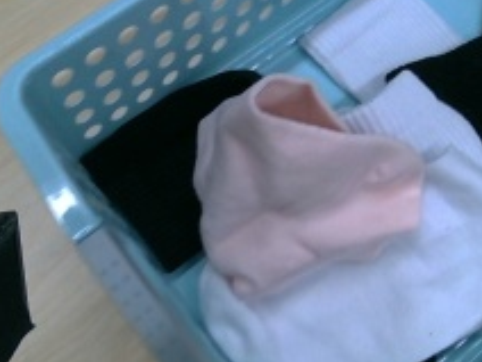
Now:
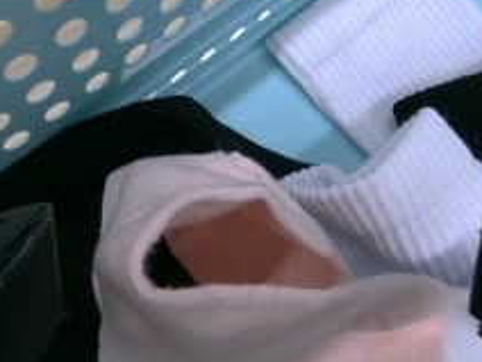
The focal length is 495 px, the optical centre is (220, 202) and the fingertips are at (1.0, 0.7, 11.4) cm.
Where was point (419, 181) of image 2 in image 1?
[402, 109]
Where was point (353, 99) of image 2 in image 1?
[358, 75]
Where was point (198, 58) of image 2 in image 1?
[256, 51]
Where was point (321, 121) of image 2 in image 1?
[337, 90]
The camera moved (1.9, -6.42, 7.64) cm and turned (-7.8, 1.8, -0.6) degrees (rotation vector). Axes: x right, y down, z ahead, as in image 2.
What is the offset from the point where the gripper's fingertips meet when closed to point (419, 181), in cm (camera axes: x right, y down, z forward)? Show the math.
Same point in image 1: (402, 109)
Lens distortion: small
Corrected for the turn = (402, 109) rotated by (7.8, -1.8, 0.6) degrees = (392, 40)
Parallax in y = 40 - 181 = -141 px
Pixels from centre = 40 - 202 = -162 px
Depth = (focal length · move down - pixels from centre · move ahead) / parallax = (495 · (-6.42) - (-162) · 7.64) / (-141) = (-3177.9 - (-1237.68)) / (-141) = -1940.22 / (-141) = 13.8 cm
Right of the camera = (x - centre x) · depth / focal length = (419 - 220) · 13.8 / 495 = 5.5 cm
Down from the camera = (y - centre y) · depth / focal length = (181 - 202) · 13.8 / 495 = -0.6 cm
Offset = (right, down, depth) - fingertips = (5.5, -0.6, 13.8) - (1.0, 0.7, 11.4) = (4.5, -1.3, 2.4) cm
Between the fingers? no
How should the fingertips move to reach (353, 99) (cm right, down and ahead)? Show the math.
Same point in image 1: (358, 75)
Lens distortion: small
Corrected for the turn = (358, 75) rotated by (7.8, -1.8, 0.6) degrees = (349, 3)
Parallax in y = 3 - 99 = -96 px
Pixels from centre = 3 - 202 = -199 px
Depth = (focal length · move down - pixels from centre · move ahead) / parallax = (495 · (-6.42) - (-199) · 7.64) / (-96) = (-3177.9 - (-1520.36)) / (-96) = -1657.54 / (-96) = 17.3 cm
Right of the camera = (x - centre x) · depth / focal length = (353 - 220) · 17.3 / 495 = 4.6 cm
Down from the camera = (y - centre y) · depth / focal length = (99 - 202) · 17.3 / 495 = -3.6 cm
Offset = (right, down, depth) - fingertips = (4.6, -3.6, 17.3) - (1.0, 0.7, 11.4) = (3.6, -4.3, 5.9) cm
Between the fingers? no
